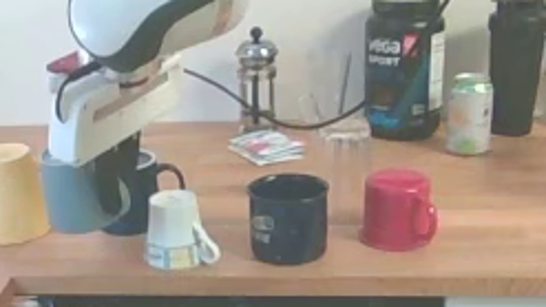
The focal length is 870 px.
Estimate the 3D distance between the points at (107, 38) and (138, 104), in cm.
20.9
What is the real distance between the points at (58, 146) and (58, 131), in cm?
1.7
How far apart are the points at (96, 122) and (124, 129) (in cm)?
5.7
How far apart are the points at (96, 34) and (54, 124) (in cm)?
15.9
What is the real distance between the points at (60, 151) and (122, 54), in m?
0.175
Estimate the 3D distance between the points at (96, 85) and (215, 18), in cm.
14.8
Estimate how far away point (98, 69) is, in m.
0.875
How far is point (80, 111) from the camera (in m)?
0.852
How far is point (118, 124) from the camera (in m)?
0.916
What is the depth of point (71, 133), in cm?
86.3
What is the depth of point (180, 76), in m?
0.987
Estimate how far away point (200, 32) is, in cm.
77.5
